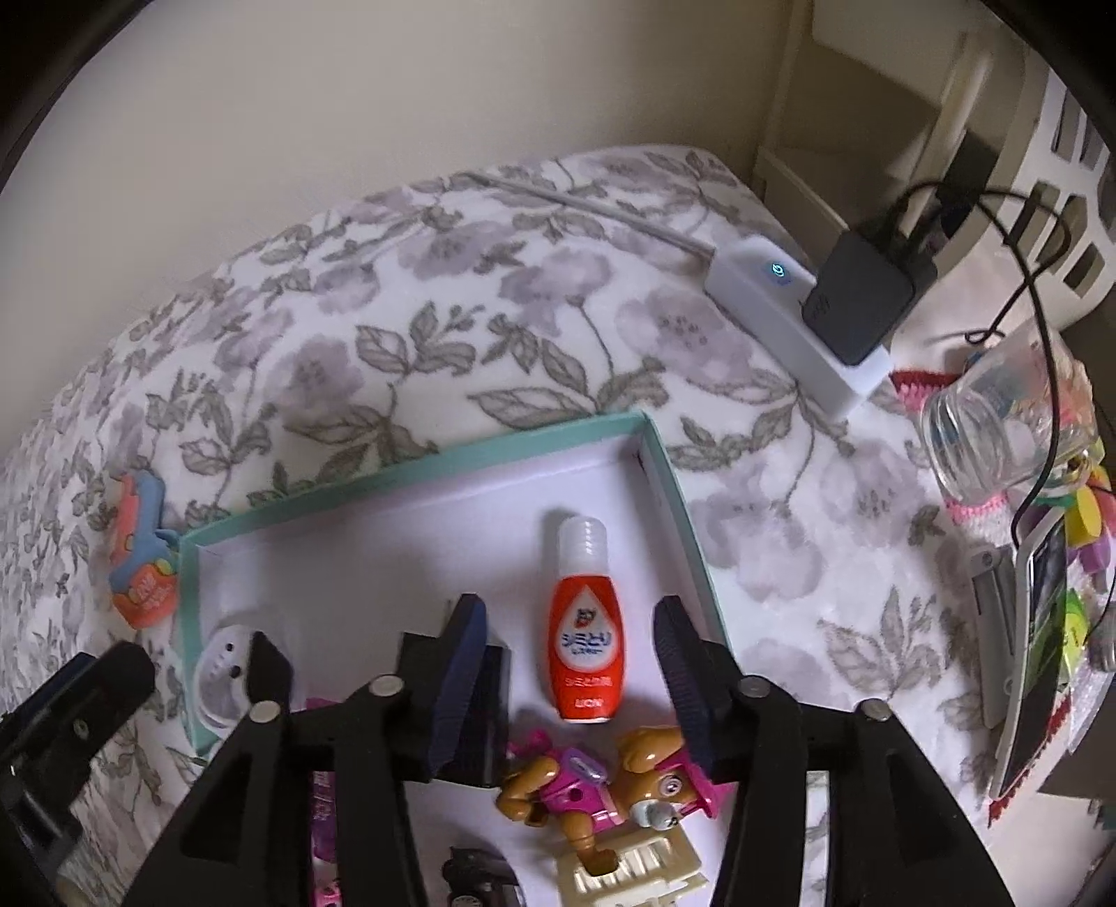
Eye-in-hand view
Q: Would the horizontal pixel coordinate of the centre be smaller than that of the black plug adapter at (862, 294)?
A: yes
Q: Which of the orange bottle at (586, 625) or the black plug adapter would a right-to-left scan of the image pass over second?
A: the orange bottle
Q: If pixel rows were numbered from the bottom of the photo upward, which of the orange bottle at (586, 625) or the black plug adapter would sit on a lower-numbered row?
A: the orange bottle
